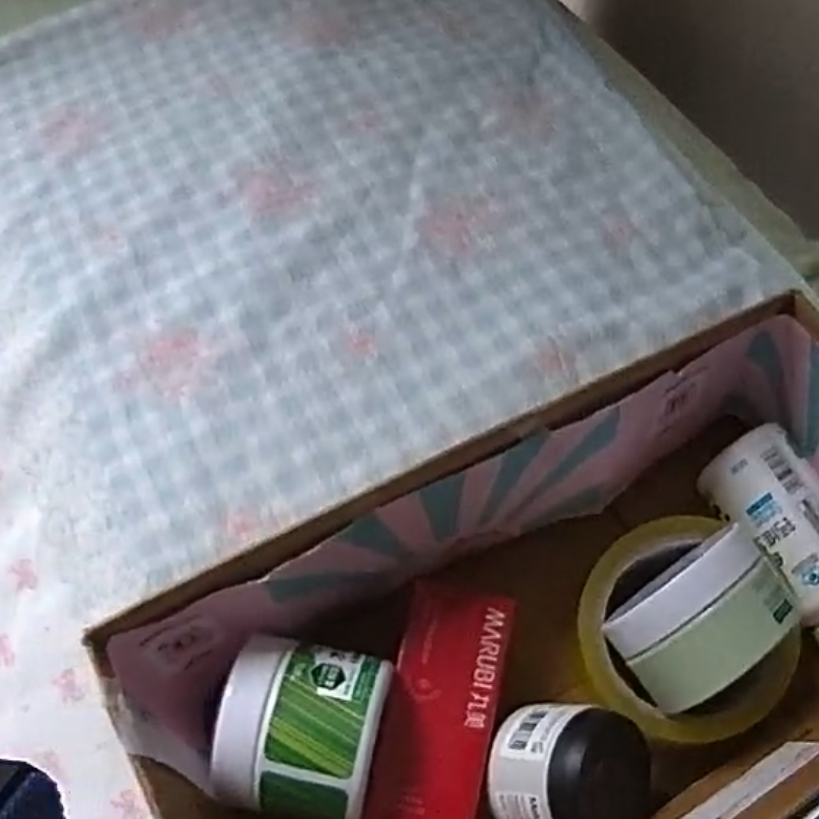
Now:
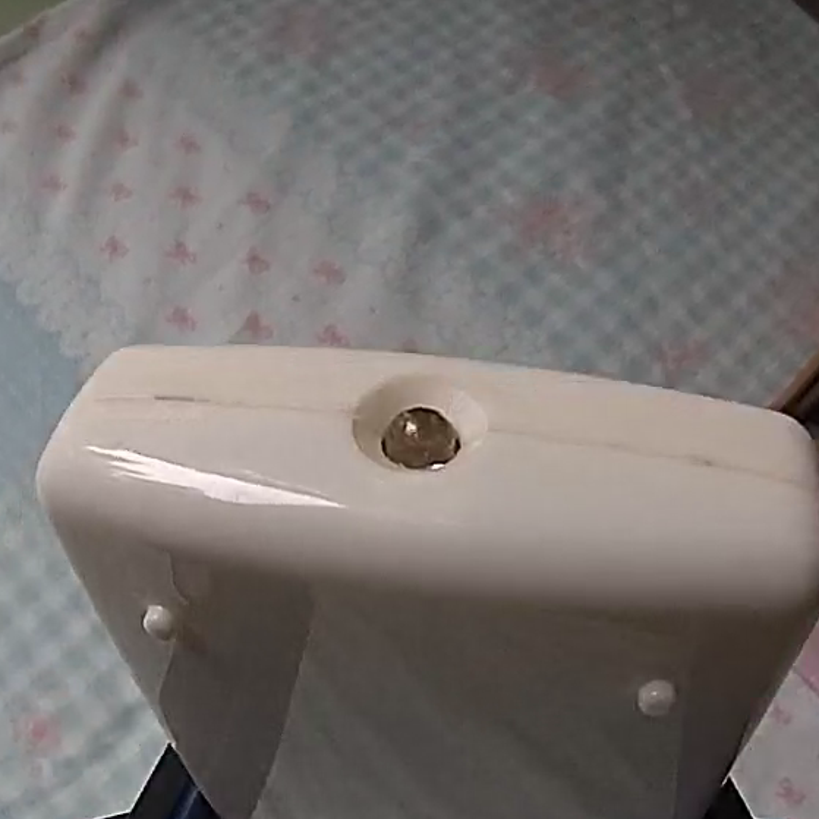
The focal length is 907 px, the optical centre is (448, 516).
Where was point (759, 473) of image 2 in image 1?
moved
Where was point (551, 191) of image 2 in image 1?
[197, 320]
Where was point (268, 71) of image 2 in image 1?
[22, 168]
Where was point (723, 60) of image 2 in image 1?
[504, 182]
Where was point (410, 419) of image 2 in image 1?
moved
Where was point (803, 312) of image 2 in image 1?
hidden
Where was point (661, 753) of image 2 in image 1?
moved
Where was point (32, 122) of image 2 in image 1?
out of view
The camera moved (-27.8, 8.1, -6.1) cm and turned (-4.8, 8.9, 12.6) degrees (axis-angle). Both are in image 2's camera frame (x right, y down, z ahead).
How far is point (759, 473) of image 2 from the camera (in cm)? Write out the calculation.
In image 1: it moved, so can't triangulate
Estimated depth ≈ 6.2 cm
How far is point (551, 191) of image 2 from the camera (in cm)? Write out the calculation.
In image 1: (197, 320)
Lens distortion: too large to triangulate
Estimated depth ≈ 47.7 cm
